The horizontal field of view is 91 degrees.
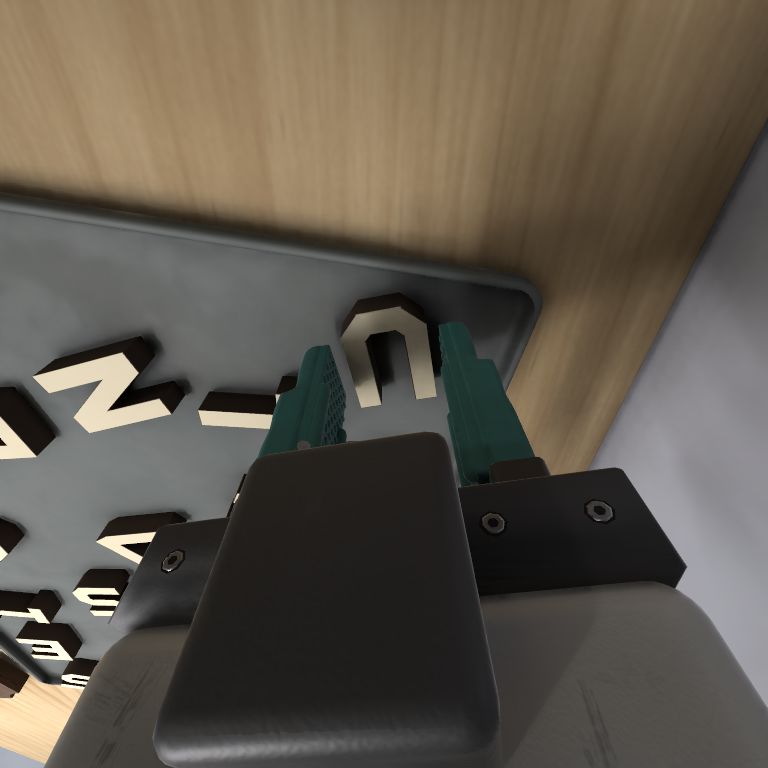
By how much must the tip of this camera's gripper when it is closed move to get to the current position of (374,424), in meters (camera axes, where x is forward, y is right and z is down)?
(0.046, -0.007, 0.031)

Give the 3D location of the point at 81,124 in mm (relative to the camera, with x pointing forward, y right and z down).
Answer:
(128, -103, -88)

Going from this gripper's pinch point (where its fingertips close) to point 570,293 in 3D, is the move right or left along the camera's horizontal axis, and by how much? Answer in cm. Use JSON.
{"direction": "right", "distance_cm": 7.9}

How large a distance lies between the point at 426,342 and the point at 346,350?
0.034m

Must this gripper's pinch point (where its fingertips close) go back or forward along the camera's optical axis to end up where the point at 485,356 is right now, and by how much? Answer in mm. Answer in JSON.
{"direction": "forward", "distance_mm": 20}

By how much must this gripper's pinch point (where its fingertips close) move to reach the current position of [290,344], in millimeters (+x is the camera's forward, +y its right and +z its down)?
(16, -46, -9)

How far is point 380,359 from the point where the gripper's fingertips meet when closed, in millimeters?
22

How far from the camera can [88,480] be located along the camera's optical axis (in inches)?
9.12

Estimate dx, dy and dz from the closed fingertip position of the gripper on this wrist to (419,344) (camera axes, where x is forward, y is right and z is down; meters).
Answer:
(-0.001, 0.013, -0.007)

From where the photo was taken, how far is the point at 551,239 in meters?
0.150

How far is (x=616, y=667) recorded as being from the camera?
1.82 inches

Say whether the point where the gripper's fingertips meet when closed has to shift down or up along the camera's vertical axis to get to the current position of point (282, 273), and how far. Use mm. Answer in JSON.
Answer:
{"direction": "up", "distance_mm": 36}

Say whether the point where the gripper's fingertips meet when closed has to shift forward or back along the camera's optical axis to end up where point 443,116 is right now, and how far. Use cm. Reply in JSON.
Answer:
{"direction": "back", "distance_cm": 3.2}

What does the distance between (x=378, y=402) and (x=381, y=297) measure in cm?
4.9

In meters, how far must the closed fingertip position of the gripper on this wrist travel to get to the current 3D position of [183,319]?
0.094

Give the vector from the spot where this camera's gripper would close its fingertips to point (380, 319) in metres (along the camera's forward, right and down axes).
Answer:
(-0.008, -0.004, -0.017)

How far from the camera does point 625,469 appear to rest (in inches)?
7.87

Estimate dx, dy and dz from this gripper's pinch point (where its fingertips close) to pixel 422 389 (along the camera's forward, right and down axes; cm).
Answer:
(1.3, 1.5, 1.2)

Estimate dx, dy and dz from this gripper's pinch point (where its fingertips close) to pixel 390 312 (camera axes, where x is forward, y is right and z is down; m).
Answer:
(-0.010, 0.000, -0.019)

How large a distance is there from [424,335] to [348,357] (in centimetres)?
3.4
